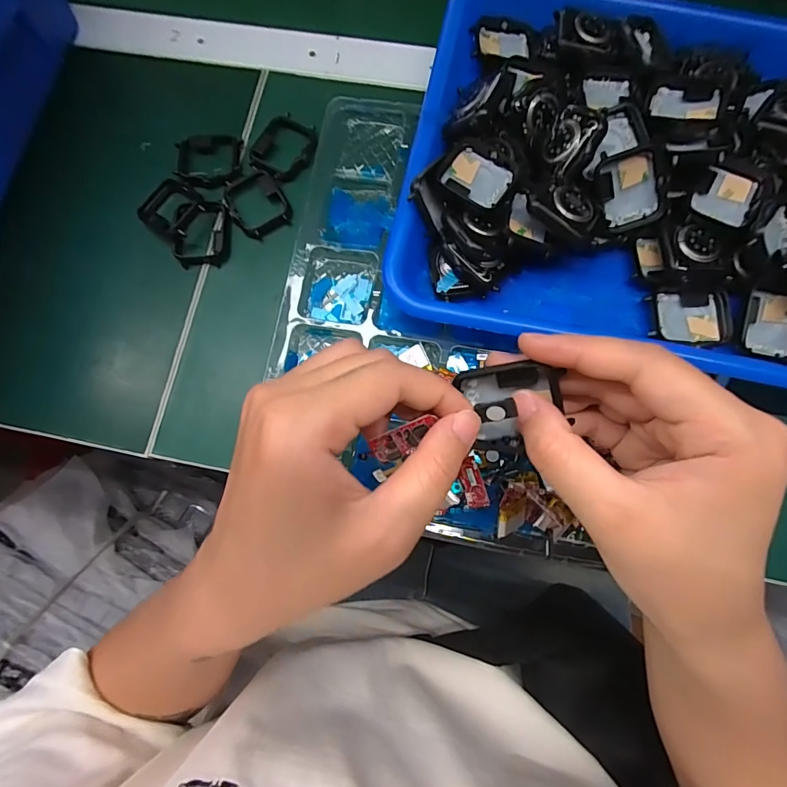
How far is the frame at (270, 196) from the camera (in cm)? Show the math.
Edges: (240, 176), (273, 232)
Actual size: about 4.4 cm
Size in pixels = sqrt((273 - 240)^2 + (232 - 176)^2) = 65 px
Focal length: about 430 px
Distance = focal length * actual size / size in pixels = 430 * 4.4 / 65 = 29.1 cm
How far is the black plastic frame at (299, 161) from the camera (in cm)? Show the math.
Edges: (302, 124), (272, 177)
Actual size: about 4.3 cm
Size in pixels = sqrt((302 - 272)^2 + (177 - 124)^2) = 61 px
Distance = focal length * actual size / size in pixels = 430 * 4.3 / 61 = 30.3 cm
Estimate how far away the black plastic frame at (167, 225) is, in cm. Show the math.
Edges: (192, 186), (152, 233)
Actual size: about 4.2 cm
Size in pixels = sqrt((192 - 152)^2 + (233 - 186)^2) = 62 px
Distance = focal length * actual size / size in pixels = 430 * 4.2 / 62 = 29.1 cm
